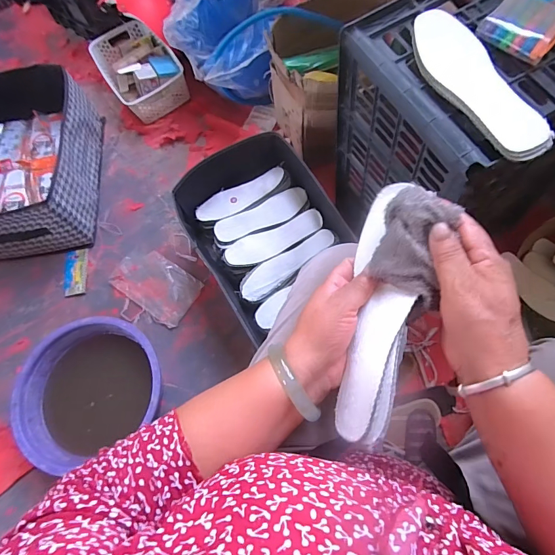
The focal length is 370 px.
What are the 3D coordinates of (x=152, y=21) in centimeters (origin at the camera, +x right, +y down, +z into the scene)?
(-33.7, -69.7, 103.4)

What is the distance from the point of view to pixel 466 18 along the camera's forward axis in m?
0.480

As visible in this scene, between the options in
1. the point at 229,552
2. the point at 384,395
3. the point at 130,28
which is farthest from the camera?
the point at 130,28

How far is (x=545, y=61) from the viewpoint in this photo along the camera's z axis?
447mm

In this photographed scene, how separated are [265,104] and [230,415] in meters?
0.979

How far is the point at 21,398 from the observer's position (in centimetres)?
76.7

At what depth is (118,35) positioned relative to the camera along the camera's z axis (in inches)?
45.51

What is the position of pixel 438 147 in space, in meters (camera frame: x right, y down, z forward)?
(0.192, -0.154, 0.431)

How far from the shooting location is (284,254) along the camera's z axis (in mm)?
787

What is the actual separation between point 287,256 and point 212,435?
0.517 meters

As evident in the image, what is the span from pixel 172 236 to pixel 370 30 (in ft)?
2.156

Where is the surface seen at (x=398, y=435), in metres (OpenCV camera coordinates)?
(0.247, 0.320, 0.736)

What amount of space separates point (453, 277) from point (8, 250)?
1.054 metres

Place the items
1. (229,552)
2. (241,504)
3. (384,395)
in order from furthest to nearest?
(384,395) → (241,504) → (229,552)

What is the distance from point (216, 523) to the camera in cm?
21.7

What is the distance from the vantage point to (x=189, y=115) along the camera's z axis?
109.0 cm

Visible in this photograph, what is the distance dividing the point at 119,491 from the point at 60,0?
4.667ft

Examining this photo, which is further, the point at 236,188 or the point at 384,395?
the point at 236,188

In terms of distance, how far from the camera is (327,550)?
200 millimetres

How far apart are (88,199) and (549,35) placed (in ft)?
3.158

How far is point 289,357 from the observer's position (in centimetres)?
31.5

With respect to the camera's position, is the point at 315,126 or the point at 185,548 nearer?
the point at 185,548

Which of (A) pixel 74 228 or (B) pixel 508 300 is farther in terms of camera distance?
(A) pixel 74 228
